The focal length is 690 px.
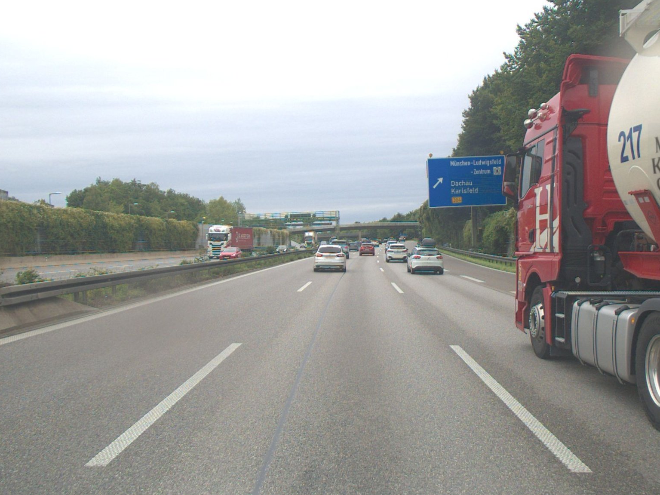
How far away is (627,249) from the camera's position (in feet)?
26.6

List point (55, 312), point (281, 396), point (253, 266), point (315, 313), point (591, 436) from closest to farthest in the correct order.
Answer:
point (591, 436) < point (281, 396) < point (55, 312) < point (315, 313) < point (253, 266)

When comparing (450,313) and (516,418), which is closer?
(516,418)

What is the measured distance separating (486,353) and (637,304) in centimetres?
304

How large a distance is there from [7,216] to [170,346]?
49005 mm

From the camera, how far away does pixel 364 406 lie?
265 inches

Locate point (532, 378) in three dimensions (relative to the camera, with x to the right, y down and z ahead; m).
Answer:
(2.40, 1.48, 8.12)

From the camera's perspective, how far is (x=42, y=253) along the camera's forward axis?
60.7 metres

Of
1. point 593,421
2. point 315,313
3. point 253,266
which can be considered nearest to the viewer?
point 593,421

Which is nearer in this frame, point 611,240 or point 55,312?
point 611,240

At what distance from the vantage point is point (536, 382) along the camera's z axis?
7887mm

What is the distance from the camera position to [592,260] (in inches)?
322

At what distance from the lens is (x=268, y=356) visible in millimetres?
9612

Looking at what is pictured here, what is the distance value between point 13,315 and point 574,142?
979 centimetres

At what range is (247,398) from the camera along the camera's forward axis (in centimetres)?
713

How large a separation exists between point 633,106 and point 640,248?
1.61 meters

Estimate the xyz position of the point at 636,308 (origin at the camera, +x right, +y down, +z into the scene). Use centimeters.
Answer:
(296, 57, 658)

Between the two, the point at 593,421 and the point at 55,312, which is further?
the point at 55,312

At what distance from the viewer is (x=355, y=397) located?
281 inches

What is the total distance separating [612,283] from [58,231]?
61268 mm

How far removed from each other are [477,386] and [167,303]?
12.0 metres

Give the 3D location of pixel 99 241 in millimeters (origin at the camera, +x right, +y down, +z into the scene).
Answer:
(-23582, -573, 72375)

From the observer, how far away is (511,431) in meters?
5.84
